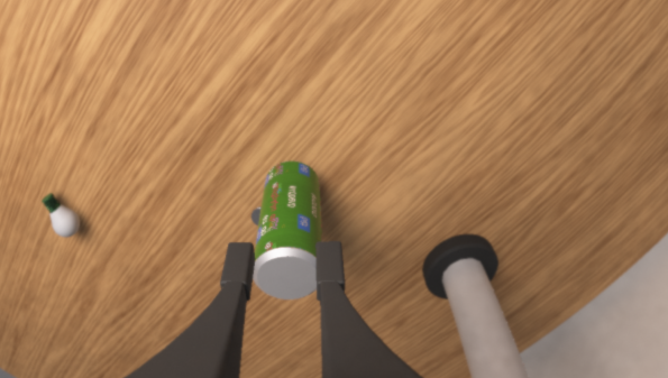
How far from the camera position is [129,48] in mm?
336

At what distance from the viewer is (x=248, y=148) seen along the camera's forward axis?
0.398 m

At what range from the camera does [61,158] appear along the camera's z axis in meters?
0.389

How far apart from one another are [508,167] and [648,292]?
35.5 centimetres

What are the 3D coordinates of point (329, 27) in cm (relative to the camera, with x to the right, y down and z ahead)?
(-0.3, -13.4, 34.1)

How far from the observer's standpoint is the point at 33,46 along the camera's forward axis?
1.058 ft

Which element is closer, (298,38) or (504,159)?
(298,38)

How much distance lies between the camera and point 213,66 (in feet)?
1.156

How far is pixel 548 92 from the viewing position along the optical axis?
0.382 m

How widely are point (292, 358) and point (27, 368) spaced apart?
51.8 cm

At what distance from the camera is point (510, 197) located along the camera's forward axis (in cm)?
44.7

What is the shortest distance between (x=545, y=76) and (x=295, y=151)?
0.254m

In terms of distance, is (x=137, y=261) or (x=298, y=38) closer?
(x=298, y=38)

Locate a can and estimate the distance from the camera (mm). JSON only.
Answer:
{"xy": [289, 231], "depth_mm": 312}

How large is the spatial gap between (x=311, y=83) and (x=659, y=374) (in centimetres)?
58.7

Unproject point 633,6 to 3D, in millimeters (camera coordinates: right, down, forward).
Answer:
(306, -178, 334)

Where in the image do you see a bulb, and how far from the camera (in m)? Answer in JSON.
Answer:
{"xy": [61, 217], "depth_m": 0.399}

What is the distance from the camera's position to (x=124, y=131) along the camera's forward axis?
1.243 feet
